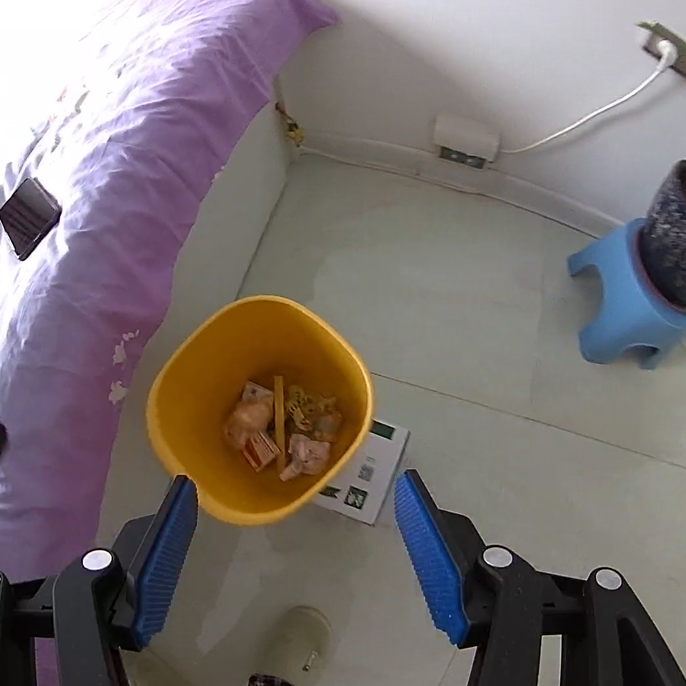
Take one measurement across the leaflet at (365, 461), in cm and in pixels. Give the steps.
Real span ≈ 15.5 cm
Edges: (342, 515), (383, 422)
Span in the image = √((383 − 342)² + (515 − 422)²) = 102 px
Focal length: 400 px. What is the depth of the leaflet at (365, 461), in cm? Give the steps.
Depth = focal length × real span ÷ span in the image = 400 × 15.5 ÷ 102 = 60.8 cm
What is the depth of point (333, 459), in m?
0.575
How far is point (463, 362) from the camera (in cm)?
75.7
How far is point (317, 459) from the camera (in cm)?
57.2
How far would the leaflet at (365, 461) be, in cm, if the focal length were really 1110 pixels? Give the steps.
Depth = focal length × real span ÷ span in the image = 1110 × 15.5 ÷ 102 = 168.7 cm
